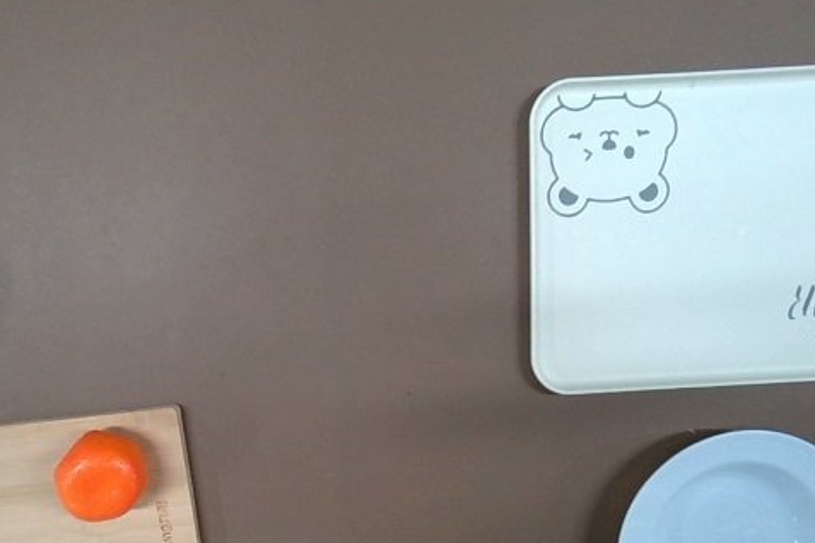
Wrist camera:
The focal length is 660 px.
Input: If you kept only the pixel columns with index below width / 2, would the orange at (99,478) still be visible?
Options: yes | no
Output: yes
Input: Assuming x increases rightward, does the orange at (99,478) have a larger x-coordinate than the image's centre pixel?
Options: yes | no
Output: no
